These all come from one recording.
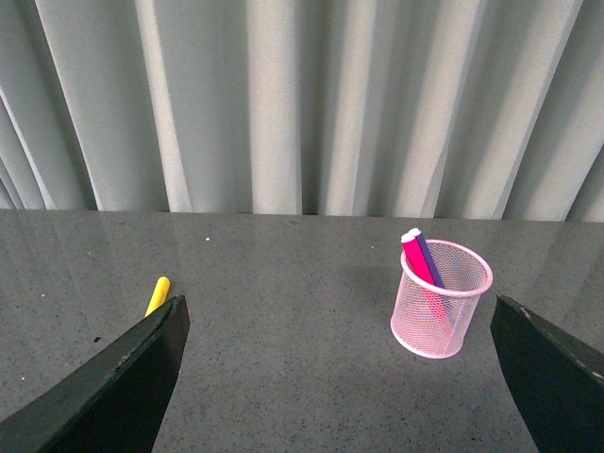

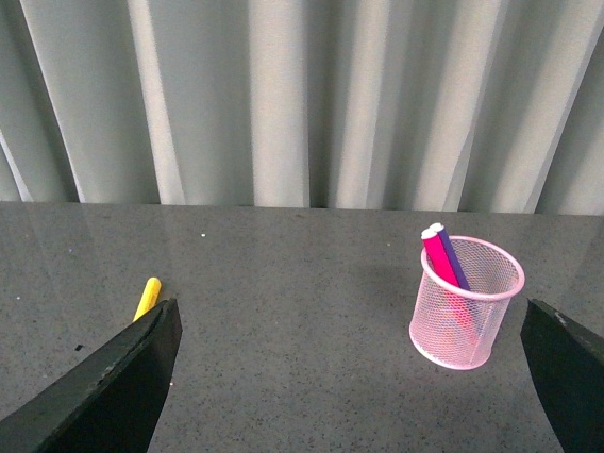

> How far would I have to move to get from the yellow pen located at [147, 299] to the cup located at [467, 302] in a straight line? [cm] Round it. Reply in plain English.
Close to 32 cm.
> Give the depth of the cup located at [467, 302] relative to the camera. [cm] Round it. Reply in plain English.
Its depth is about 35 cm.
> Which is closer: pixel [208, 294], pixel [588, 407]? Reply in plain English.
That would be pixel [588, 407].
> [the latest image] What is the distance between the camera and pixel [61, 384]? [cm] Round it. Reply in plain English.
7 cm.
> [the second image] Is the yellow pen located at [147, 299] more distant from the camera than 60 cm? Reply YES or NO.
NO
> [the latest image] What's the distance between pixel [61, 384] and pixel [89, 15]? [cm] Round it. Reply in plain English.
Close to 59 cm.
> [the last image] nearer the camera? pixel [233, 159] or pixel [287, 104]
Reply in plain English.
Pixel [287, 104] is closer.
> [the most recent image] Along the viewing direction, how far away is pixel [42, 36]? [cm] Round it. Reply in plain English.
51 cm or so.
